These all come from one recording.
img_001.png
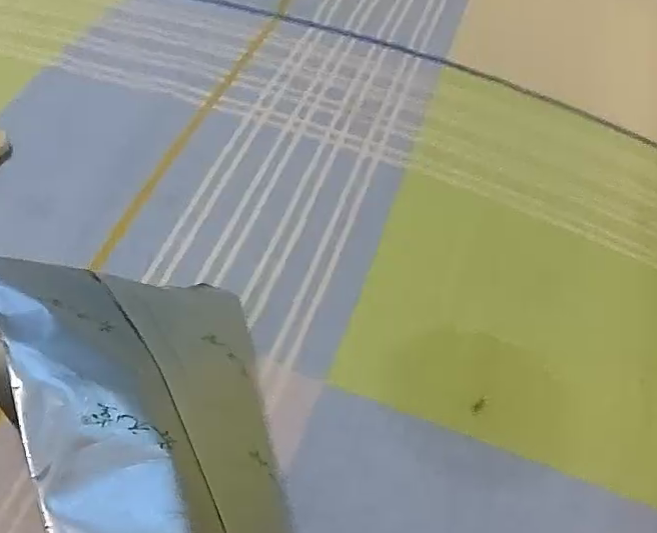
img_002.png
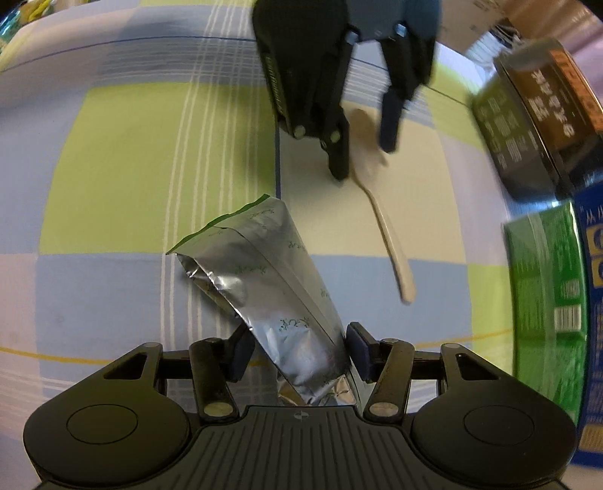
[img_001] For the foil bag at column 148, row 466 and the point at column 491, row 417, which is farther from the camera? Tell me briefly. the point at column 491, row 417
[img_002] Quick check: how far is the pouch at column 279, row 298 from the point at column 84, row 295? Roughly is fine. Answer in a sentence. I'd say 12 centimeters.
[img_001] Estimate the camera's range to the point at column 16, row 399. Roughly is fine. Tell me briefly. Maybe 11 centimeters.
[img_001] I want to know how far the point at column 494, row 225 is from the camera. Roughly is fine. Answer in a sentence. I'd say 26 centimeters.
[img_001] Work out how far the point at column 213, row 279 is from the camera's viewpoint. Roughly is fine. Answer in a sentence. That's 22 centimeters.
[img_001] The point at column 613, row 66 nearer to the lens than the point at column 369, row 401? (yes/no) No
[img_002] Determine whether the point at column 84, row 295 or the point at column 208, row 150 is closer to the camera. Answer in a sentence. The point at column 84, row 295 is nearer the lens.
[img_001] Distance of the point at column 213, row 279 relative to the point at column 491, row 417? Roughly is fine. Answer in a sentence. I get 9 centimeters.
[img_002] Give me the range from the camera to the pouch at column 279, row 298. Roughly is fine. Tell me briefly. Estimated at 11 centimeters.
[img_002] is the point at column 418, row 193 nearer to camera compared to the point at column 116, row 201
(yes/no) No
